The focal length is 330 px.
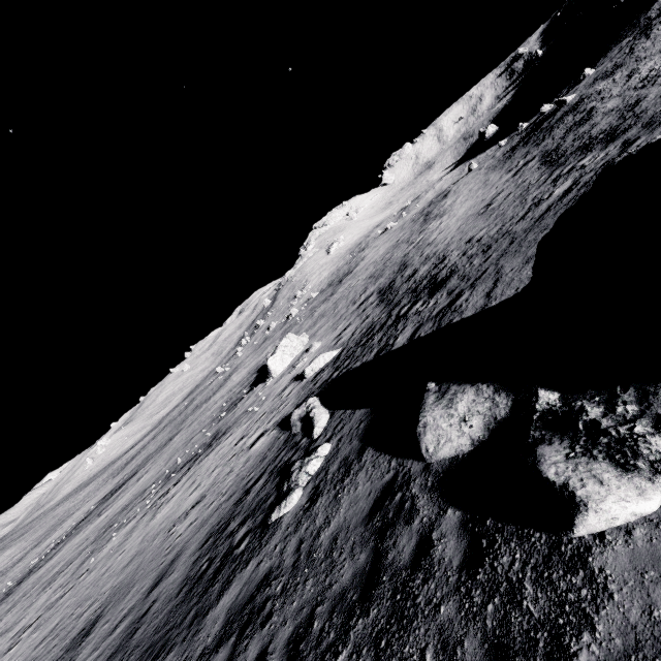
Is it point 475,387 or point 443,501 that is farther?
point 475,387

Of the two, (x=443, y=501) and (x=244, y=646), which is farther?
(x=244, y=646)

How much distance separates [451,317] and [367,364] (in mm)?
4981

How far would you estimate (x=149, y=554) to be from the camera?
16.8m

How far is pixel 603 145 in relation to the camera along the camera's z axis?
1858cm

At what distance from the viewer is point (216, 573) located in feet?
34.4

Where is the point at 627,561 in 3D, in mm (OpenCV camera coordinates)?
(3169, 2464, 3527)

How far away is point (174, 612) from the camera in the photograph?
10.4 m

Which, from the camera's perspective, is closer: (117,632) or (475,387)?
(475,387)

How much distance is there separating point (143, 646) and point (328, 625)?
8.46m

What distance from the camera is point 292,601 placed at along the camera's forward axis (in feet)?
23.3

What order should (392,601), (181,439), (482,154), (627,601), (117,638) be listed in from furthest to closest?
(482,154) → (181,439) → (117,638) → (392,601) → (627,601)

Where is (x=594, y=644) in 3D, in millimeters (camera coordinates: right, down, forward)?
(2578, 3072, 3229)

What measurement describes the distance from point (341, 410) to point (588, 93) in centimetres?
4349

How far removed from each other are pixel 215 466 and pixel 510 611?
20.6 meters

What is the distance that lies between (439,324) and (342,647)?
10672mm

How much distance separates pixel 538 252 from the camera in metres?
8.41

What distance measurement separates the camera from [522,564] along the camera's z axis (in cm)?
428

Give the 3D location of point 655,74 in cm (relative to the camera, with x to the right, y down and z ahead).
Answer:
(2385, -1877, 2427)

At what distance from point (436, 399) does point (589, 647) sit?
17.0 feet

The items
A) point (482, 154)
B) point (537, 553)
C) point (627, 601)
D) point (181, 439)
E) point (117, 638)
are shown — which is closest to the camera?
point (627, 601)

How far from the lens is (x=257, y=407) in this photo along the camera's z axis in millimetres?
26578

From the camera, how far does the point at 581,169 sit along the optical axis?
57.6 ft
